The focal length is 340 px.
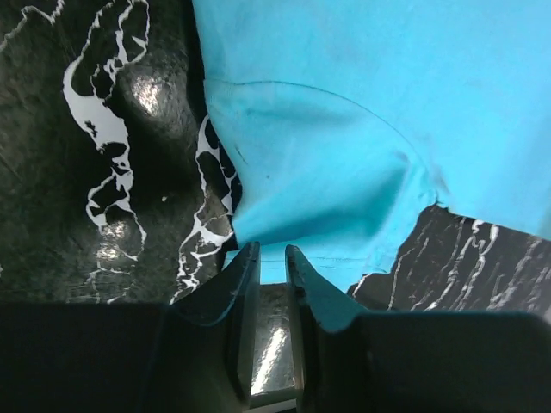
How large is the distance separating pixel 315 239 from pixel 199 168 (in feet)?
0.282

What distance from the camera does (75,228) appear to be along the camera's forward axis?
14.4cm

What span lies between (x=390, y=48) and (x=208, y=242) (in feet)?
0.484

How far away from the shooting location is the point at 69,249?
146mm

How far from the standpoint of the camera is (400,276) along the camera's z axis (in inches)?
11.77

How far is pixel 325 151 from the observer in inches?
7.45

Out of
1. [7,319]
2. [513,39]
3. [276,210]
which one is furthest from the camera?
[513,39]

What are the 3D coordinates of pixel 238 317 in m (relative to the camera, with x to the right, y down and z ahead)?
(-0.008, 0.023, 0.072)

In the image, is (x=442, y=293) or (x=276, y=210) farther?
(x=442, y=293)

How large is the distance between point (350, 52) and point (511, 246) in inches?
14.24

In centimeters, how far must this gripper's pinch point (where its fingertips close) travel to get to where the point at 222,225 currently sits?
4.4

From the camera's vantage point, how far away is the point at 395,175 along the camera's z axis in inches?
8.80

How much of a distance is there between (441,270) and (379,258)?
12.5cm

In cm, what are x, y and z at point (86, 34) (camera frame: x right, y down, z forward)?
(-6.9, -6.3, 12.0)

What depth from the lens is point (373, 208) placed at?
223 millimetres

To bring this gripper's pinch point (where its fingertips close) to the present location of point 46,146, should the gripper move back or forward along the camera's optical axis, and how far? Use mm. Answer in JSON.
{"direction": "back", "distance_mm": 22}

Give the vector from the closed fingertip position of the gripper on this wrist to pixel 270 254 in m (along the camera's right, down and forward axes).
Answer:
(-0.002, 0.007, 0.048)

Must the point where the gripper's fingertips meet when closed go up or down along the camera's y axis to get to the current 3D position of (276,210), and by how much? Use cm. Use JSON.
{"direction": "up", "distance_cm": 1.9}

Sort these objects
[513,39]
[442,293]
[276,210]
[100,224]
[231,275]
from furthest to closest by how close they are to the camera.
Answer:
[442,293] > [513,39] > [276,210] > [100,224] > [231,275]

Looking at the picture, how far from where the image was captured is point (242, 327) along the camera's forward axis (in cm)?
7.5

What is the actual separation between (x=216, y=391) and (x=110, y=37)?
0.126 meters

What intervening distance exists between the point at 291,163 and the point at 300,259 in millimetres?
73

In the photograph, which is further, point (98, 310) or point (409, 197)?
point (409, 197)

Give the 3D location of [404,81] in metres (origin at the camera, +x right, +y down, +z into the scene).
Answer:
(0.077, -0.078, 0.202)

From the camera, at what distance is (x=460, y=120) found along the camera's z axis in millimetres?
245

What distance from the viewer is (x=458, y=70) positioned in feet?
0.722

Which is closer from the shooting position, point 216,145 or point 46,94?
point 46,94
